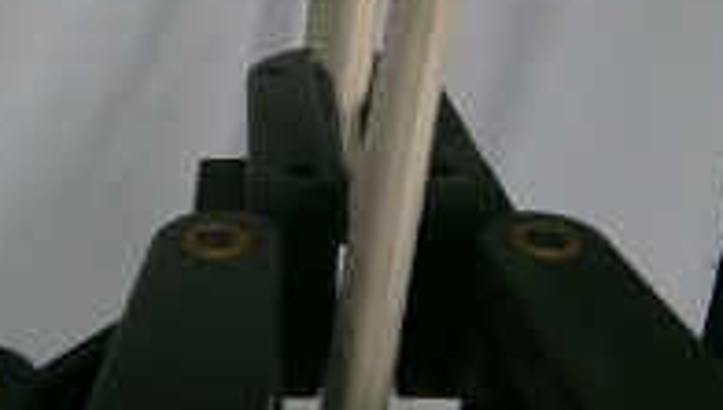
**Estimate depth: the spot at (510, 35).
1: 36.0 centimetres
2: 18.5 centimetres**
2

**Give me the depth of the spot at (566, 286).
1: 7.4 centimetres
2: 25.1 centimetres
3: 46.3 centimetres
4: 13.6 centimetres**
1

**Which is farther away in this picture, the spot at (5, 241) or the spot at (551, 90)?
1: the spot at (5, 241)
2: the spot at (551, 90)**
2

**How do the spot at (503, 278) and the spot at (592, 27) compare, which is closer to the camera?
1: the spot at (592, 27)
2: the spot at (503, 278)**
2

